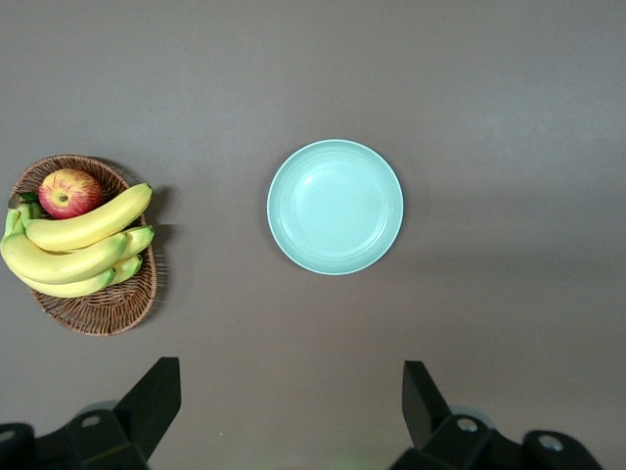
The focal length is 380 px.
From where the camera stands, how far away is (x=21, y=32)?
54.0 centimetres

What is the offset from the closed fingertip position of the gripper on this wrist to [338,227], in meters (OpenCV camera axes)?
(0.045, -0.080, 0.412)

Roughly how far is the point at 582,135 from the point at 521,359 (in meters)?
0.358

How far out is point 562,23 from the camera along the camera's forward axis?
0.522 metres

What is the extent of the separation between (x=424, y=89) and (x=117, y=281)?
0.527 metres

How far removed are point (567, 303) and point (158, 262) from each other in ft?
2.137

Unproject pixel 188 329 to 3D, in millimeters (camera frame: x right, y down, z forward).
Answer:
(-210, 149, 623)

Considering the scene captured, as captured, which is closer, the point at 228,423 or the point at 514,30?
the point at 514,30

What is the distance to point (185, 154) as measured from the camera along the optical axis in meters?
0.568

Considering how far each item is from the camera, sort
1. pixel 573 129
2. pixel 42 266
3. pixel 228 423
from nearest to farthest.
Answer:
pixel 42 266 < pixel 573 129 < pixel 228 423

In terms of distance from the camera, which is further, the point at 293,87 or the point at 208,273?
the point at 208,273

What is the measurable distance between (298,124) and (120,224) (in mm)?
286

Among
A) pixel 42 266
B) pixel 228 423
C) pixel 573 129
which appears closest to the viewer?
pixel 42 266

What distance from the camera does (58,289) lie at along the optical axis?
52.2cm

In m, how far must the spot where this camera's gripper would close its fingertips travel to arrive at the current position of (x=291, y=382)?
0.505

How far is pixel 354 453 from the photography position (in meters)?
0.658

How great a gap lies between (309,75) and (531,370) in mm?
583

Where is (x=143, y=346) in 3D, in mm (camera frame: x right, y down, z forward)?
(-289, 179, 631)

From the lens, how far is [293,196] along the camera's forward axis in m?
0.569

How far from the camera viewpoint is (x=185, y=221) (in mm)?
588

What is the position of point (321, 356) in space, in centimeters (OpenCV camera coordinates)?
(0.9, 19.4, 62.4)

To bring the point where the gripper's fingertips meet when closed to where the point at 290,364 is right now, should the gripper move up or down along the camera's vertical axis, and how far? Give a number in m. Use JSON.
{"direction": "down", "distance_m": 0.146}

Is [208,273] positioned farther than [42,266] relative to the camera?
Yes

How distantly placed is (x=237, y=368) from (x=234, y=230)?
9.23 inches

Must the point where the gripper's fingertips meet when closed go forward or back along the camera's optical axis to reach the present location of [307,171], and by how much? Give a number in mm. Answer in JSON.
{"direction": "forward", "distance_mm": 397}

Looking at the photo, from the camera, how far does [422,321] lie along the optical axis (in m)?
0.607

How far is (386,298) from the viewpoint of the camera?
60.1 centimetres
